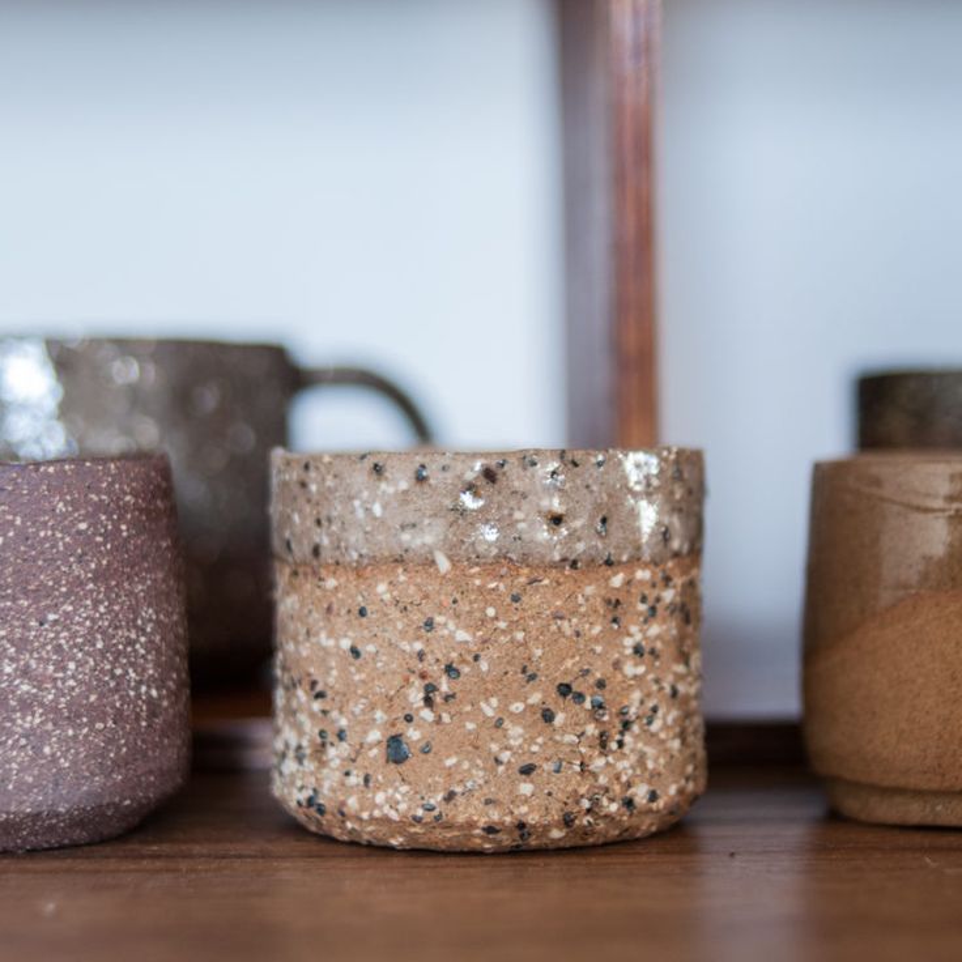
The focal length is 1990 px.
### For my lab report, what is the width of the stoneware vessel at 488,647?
About 77 millimetres

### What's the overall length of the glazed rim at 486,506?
About 80 millimetres

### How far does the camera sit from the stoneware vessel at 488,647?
About 365 millimetres

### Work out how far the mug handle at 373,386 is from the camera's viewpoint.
About 499 millimetres

